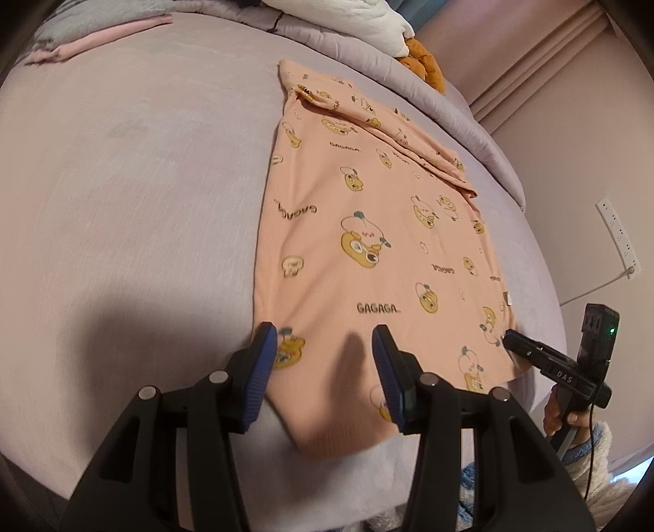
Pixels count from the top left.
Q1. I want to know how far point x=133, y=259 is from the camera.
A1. Approximately 98 mm.

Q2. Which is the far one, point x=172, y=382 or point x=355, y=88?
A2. Point x=355, y=88.

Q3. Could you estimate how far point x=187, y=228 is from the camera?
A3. Approximately 122 mm.

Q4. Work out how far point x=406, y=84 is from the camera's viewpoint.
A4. Approximately 492 mm.

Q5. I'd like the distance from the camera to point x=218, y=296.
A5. Approximately 115 mm.

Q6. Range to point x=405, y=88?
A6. Approximately 499 mm.

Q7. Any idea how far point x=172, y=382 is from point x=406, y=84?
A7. Approximately 705 mm.

